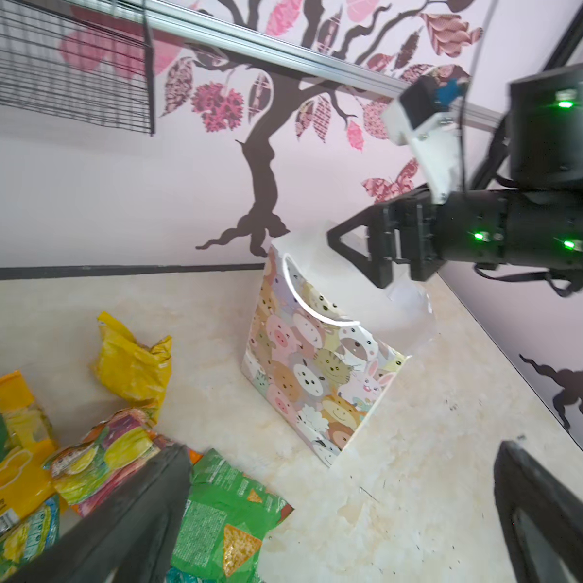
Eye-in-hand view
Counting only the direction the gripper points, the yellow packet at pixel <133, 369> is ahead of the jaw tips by 28.5 centimetres.
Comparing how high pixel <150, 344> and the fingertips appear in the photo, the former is higher.
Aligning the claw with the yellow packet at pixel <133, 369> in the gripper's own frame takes 27.3 centimetres to the left and 21.5 centimetres down.
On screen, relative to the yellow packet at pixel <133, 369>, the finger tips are lower.
